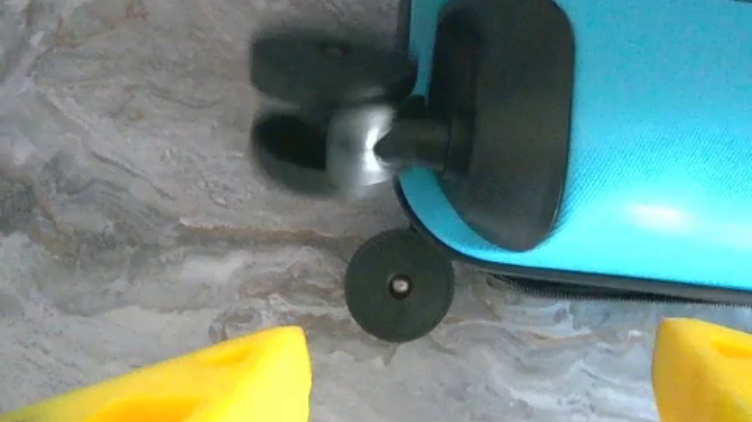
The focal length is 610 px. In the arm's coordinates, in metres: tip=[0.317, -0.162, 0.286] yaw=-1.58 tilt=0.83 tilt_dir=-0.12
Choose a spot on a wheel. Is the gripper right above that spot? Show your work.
Wheel: pixel (396, 279)
Where the gripper would land: (418, 365)
Gap right in the picture ~ -0.013 m
Gap up in the picture ~ 0.041 m
Picture right, in the arm's axes = (cos(yaw), sin(yaw)) = (cos(-1.58), sin(-1.58)) = (-0.009, -1.000)
Picture up, in the arm's axes = (-sin(yaw), cos(yaw)) = (1.000, -0.009)
Move = gap right * picture right + gap up * picture up = -0.013 * (-0.009, -1.000) + 0.041 * (1.000, -0.009) = (0.041, 0.013) m
New position = tip + move = (0.317, -0.162) + (0.041, 0.013) = (0.358, -0.149) m
Distance to move = sqrt(0.041**2 + 0.013**2) = 0.043 m
Lined up (within 0.02 m)? 0.043 >= 0.02, so no
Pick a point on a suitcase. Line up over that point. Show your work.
Suitcase: pixel (670, 77)
Where the gripper would land: (418, 365)
Gap right in the picture ~ 0.066 m
Gap up in the picture ~ 0.080 m
Picture right, in the arm's axes = (cos(yaw), sin(yaw)) = (cos(-1.58), sin(-1.58)) = (-0.009, -1.000)
Picture up, in the arm's axes = (-sin(yaw), cos(yaw)) = (1.000, -0.009)
Move = gap right * picture right + gap up * picture up = 0.066 * (-0.009, -1.000) + 0.080 * (1.000, -0.009) = (0.079, -0.067) m
New position = tip + move = (0.317, -0.162) + (0.079, -0.067) = (0.396, -0.229) m
Distance to move = sqrt(0.079**2 + (-0.067)**2) = 0.104 m
Lined up already (within 0.02 m)? 0.104 >= 0.02, so no
